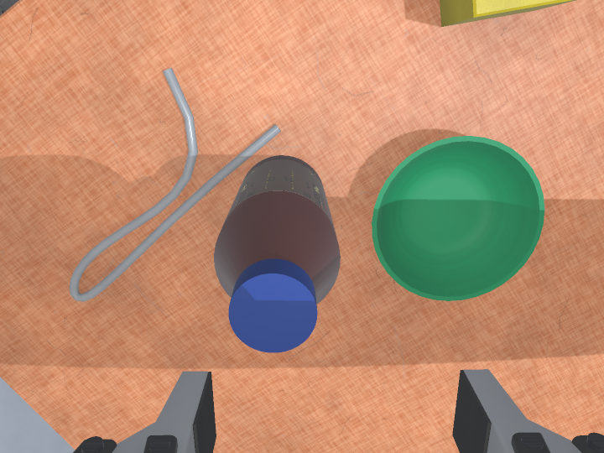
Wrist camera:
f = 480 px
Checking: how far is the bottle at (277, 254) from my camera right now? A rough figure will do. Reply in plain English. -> About 7 in.
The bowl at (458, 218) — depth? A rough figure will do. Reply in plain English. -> 12 in from the camera.
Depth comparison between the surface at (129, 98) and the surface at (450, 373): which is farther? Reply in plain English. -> The surface at (450, 373) lies farther out.
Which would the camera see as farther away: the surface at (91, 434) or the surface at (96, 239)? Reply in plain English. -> That would be the surface at (91, 434).
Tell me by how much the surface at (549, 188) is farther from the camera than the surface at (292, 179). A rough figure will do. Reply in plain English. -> Approximately 3 in.
